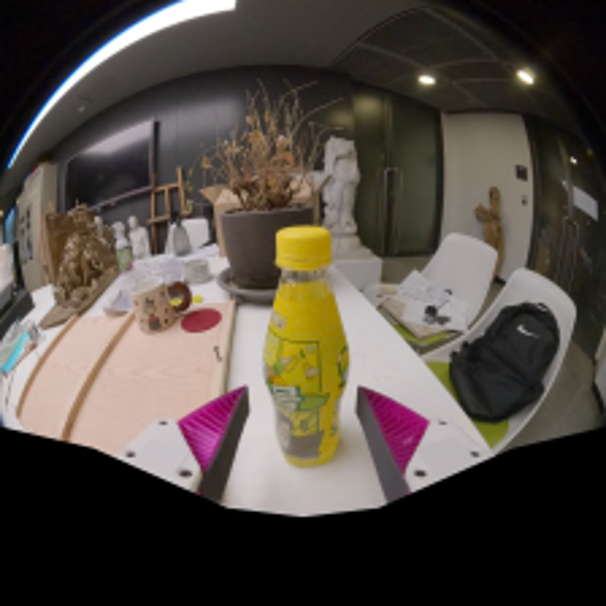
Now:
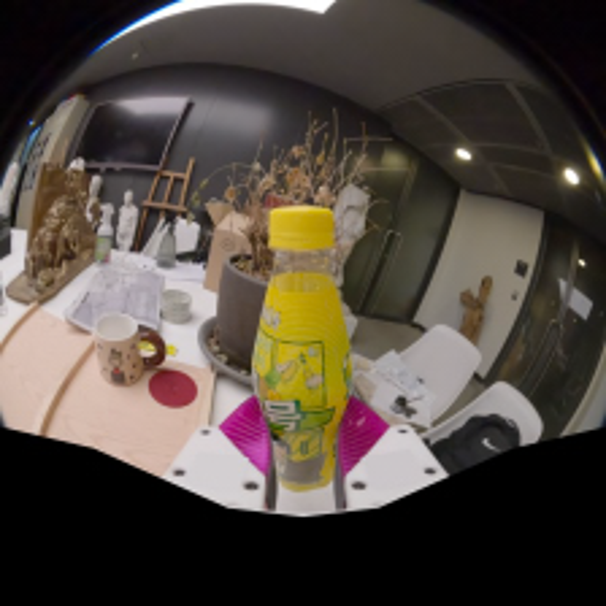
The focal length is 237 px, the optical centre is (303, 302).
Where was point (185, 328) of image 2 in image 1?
[207, 284]
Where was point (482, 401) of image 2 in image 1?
[508, 292]
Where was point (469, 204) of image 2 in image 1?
[453, 124]
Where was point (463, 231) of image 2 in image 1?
[457, 151]
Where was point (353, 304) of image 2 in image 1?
[375, 247]
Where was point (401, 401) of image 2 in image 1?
[431, 311]
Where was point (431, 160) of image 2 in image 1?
[401, 95]
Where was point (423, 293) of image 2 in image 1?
[440, 220]
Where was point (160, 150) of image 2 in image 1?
[146, 171]
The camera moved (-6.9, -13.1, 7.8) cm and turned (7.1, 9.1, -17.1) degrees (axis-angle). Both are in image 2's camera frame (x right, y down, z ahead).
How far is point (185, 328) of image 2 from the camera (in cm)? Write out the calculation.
Match in image 1: (207, 284)
Lens distortion: too large to triangulate
Estimated depth ≈ 52.7 cm
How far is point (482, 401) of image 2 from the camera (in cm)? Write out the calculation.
Match in image 1: (508, 292)
Lens distortion: too large to triangulate
Estimated depth ≈ 66.4 cm
